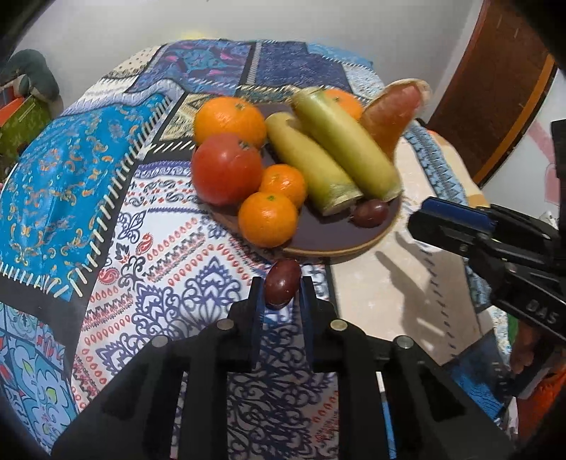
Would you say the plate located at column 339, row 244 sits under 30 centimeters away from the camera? Yes
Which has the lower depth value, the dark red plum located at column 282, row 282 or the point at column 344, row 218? The dark red plum located at column 282, row 282
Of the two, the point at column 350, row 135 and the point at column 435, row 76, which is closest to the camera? The point at column 350, row 135
